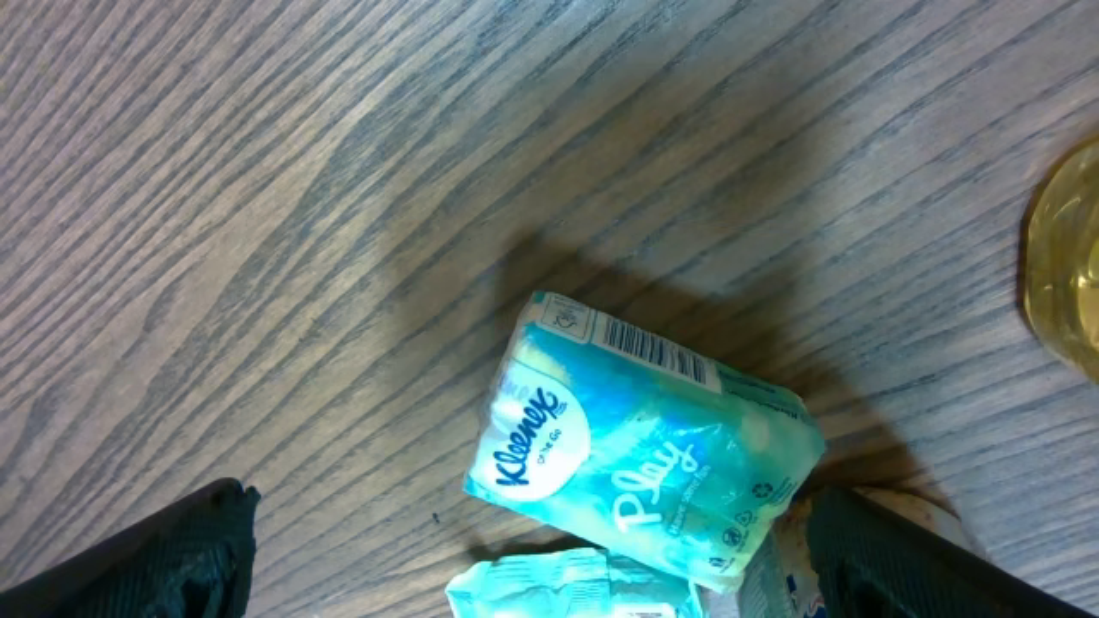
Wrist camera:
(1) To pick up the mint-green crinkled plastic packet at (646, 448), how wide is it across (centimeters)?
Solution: about 7.4 cm
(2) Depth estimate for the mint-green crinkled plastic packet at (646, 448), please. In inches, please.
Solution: about 5.0 in
